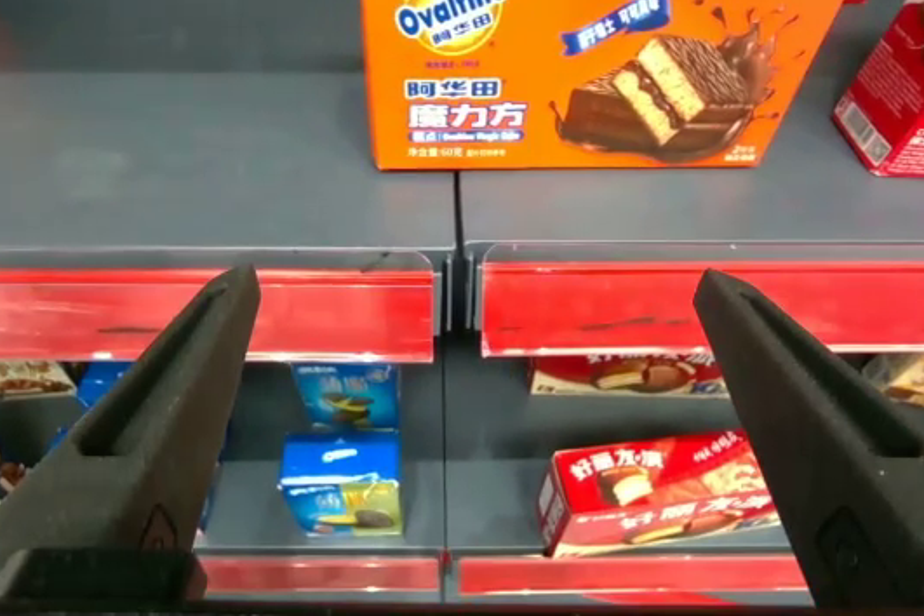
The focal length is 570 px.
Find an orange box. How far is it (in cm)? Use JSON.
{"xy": [601, 77], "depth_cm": 22.5}
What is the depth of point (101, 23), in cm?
35.5
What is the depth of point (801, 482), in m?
0.088
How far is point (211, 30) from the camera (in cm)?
34.8
